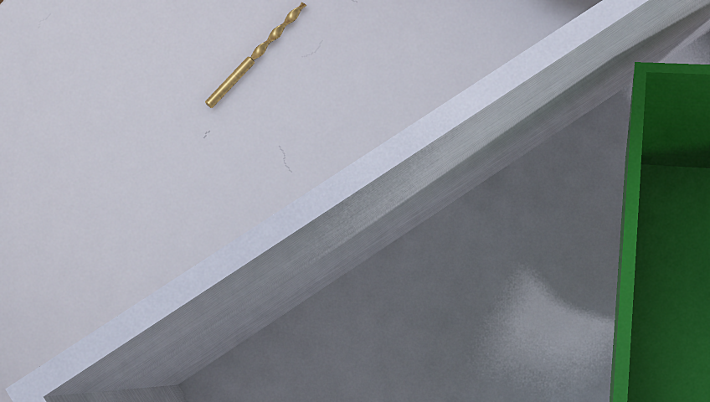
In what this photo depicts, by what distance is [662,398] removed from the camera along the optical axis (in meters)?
0.337

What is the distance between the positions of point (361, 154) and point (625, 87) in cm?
13.2

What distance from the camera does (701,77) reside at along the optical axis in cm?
32.5

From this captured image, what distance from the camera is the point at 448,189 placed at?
403 millimetres

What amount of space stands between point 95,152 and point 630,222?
10.71 inches

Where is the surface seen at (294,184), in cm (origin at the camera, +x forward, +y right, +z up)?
(47.6, -2.9, 0.8)

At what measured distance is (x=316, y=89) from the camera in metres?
0.484

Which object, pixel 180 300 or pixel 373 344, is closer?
pixel 180 300

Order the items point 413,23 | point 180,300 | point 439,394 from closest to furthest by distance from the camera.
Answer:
point 180,300, point 439,394, point 413,23

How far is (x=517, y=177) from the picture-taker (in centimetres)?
47.6

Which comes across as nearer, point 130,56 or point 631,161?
point 631,161

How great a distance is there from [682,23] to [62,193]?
0.286 metres

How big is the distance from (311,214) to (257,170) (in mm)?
229

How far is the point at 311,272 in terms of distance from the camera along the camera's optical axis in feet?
1.202

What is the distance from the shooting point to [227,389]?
1.497ft

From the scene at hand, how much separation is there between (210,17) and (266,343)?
16.1 centimetres

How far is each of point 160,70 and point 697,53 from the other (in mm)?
262

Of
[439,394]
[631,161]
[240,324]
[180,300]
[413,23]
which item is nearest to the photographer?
[180,300]

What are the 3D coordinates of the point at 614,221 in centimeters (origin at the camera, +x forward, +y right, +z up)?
(47.4, 12.3, -1.0)

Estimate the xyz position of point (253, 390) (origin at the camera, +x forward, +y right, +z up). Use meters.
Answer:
(0.457, -0.047, -0.087)

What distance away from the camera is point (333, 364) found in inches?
18.09

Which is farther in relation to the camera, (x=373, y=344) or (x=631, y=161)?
(x=373, y=344)

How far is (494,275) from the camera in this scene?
1.536 ft
